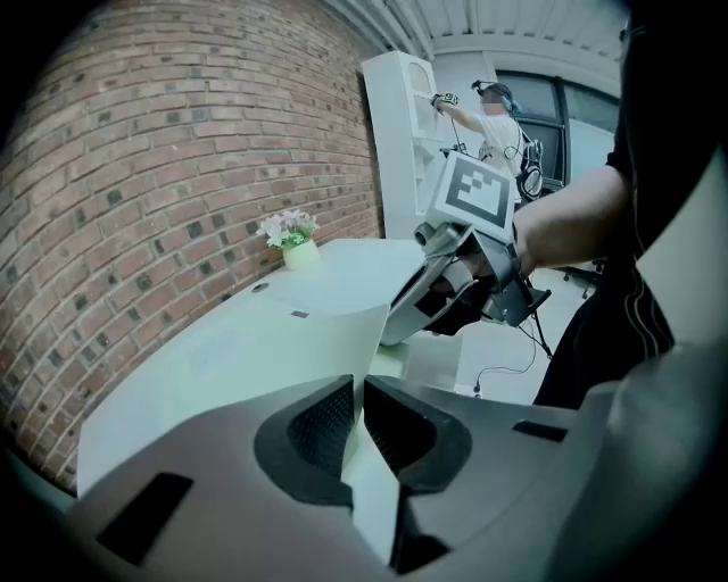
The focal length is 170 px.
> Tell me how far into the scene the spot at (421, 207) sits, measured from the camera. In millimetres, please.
1123
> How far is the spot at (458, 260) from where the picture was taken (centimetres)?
13
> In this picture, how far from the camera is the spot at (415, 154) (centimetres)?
92
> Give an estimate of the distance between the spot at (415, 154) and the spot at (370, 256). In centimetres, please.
93
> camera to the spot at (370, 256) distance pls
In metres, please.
0.56
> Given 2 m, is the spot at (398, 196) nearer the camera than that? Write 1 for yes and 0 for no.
1
